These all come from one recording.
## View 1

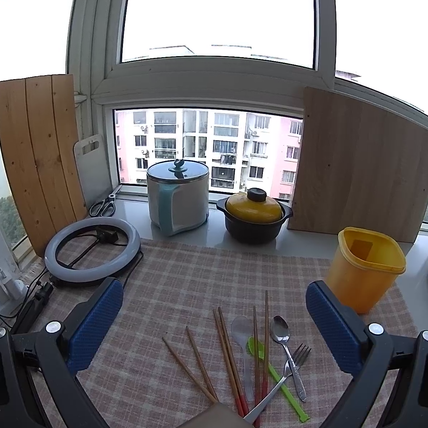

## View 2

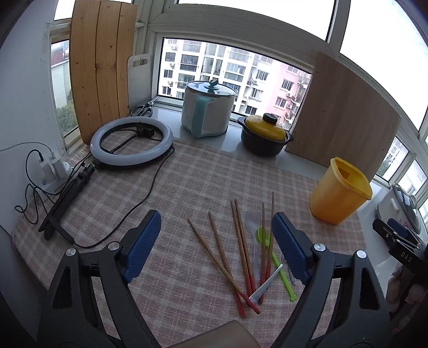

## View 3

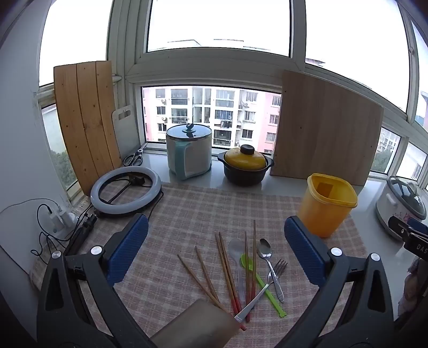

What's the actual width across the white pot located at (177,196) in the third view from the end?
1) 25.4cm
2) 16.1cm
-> 2
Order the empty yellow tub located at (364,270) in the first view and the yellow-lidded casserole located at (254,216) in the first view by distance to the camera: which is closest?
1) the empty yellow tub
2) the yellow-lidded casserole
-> 1
